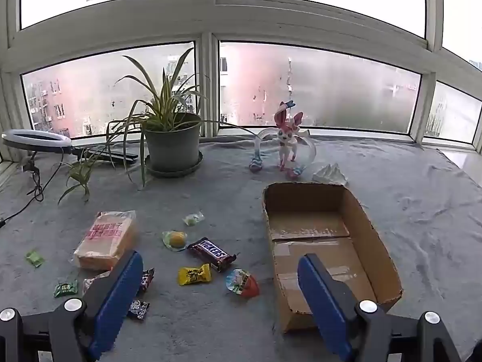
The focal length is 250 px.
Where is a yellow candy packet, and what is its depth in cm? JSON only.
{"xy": [193, 275], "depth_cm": 34.7}
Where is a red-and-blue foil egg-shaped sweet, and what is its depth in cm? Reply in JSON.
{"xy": [243, 282], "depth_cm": 32.6}
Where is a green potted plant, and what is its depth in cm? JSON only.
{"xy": [172, 145], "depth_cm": 55.2}
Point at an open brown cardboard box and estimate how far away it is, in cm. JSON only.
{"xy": [373, 236], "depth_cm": 33.3}
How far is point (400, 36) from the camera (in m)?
0.558
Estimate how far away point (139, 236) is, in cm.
42.5
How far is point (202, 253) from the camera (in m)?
0.378
